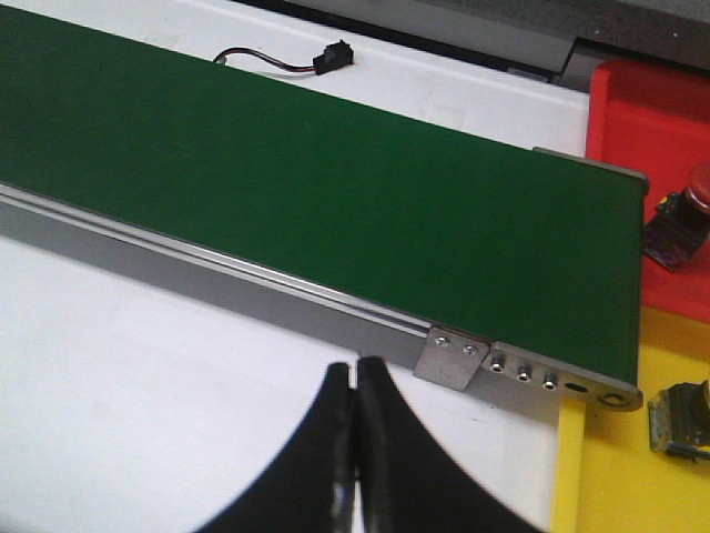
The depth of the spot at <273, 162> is thirty-five centimetres.
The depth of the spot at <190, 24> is fifty-four centimetres.
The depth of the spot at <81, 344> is thirty-five centimetres.
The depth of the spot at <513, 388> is thirty-five centimetres.
